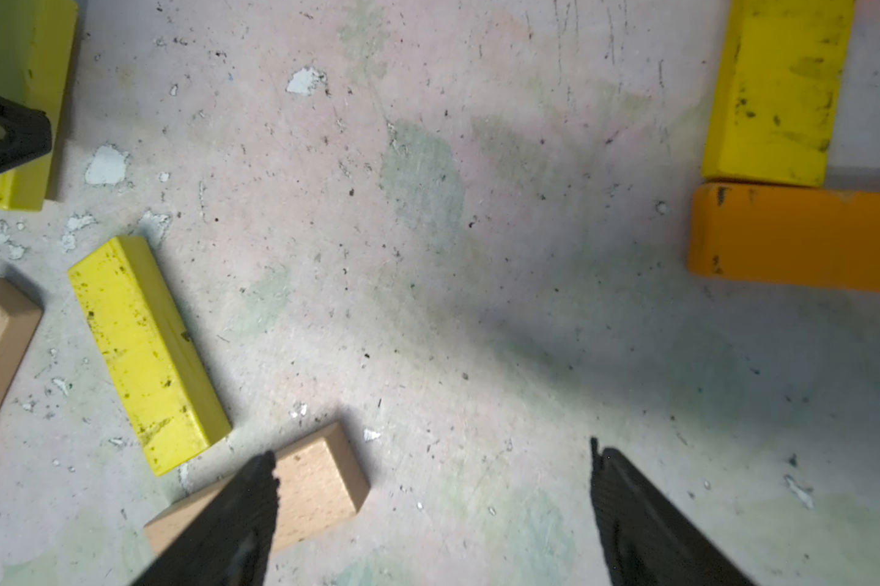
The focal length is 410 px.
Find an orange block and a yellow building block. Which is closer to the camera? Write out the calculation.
Orange block: at (877, 242), depth ≈ 12.2 cm
Yellow building block: at (29, 30), depth ≈ 16.8 cm
Comparison: 12.2 < 16.8
Closer to the camera: orange block
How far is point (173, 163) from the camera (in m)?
0.18
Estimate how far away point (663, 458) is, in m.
0.14
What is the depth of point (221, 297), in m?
0.18
